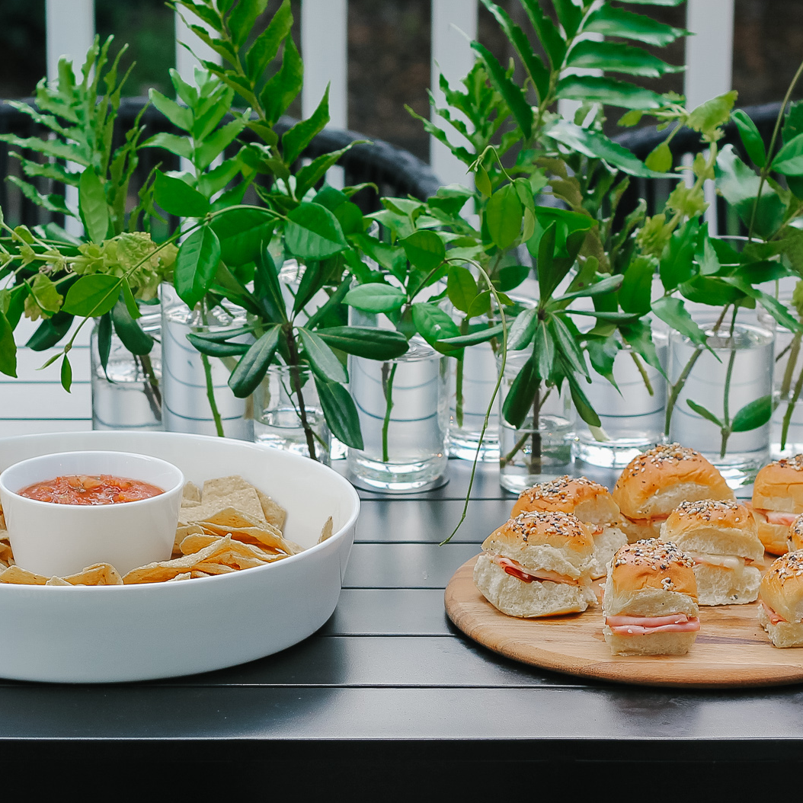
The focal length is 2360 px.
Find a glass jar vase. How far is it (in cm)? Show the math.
Location: (723, 393)
Edge pixels: (718, 311), (731, 485)
Size in the image = √((731 - 718)² + (485 - 311)²) = 174 px
Actual size ≈ 13.2 cm
Depth = focal length · actual size / size in the image = 2360 · 13.2 / 174 = 179.0 cm
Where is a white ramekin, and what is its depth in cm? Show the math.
Location: (91, 523)
Edge pixels: (4, 519), (181, 507)
Size in the image = √((181 - 4)² + (519 - 507)²) = 177 px
Actual size ≈ 11.3 cm
Depth = focal length · actual size / size in the image = 2360 · 11.3 / 177 = 150.7 cm
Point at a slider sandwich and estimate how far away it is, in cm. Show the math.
Location: (665, 487)
Edge pixels: (622, 509), (711, 463)
Size in the image = √((711 - 622)² + (509 - 463)²) = 100 px
Actual size ≈ 7.0 cm
Depth = focal length · actual size / size in the image = 2360 · 7.0 / 100 = 165.2 cm
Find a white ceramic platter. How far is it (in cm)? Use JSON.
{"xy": [111, 610], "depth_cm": 141.6}
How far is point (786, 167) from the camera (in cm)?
168.9
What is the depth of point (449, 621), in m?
1.55
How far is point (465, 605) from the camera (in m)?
1.54
